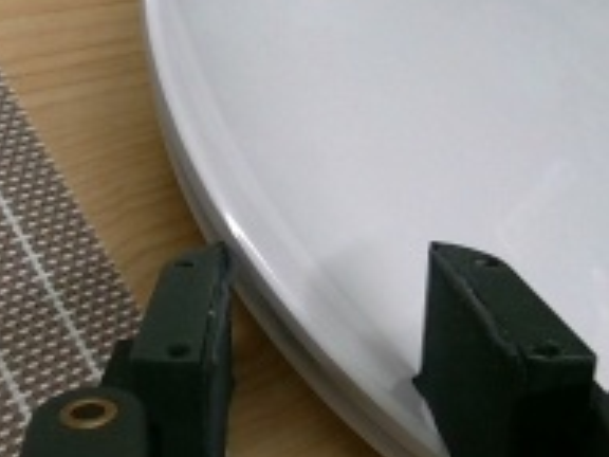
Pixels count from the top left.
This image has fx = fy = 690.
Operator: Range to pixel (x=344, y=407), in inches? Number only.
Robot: 4.0
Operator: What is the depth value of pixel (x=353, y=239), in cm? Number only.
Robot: 14.2
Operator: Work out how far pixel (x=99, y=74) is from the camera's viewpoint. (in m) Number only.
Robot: 0.147
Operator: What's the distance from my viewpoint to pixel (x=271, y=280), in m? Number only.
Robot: 0.096
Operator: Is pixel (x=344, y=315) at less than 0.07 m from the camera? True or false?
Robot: false
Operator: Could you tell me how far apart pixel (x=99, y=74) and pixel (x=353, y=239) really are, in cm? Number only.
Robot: 6.5
